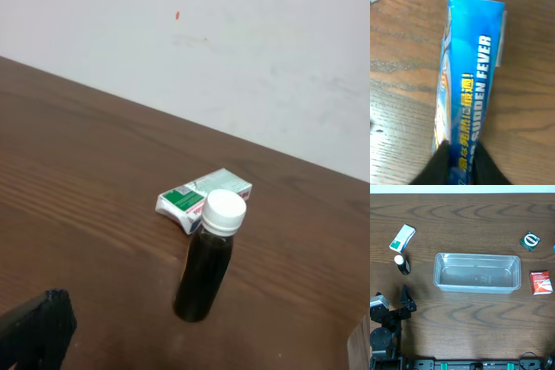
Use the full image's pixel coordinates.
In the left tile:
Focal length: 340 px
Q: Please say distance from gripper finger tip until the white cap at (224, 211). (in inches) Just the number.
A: 5.3
